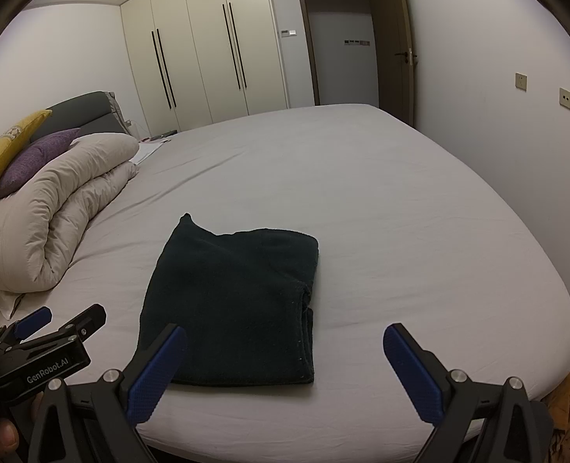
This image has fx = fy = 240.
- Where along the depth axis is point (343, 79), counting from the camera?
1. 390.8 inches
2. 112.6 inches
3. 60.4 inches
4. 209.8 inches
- 2.
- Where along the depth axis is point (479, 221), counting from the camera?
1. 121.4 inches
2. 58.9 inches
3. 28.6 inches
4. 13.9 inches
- 4.
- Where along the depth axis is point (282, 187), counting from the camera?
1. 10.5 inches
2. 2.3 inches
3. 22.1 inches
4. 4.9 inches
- 3.
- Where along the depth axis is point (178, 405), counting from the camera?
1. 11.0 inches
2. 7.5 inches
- 2.
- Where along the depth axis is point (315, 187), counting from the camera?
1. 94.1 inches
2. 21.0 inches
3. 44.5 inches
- 2.
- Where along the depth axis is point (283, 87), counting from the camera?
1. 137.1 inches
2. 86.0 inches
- 2.
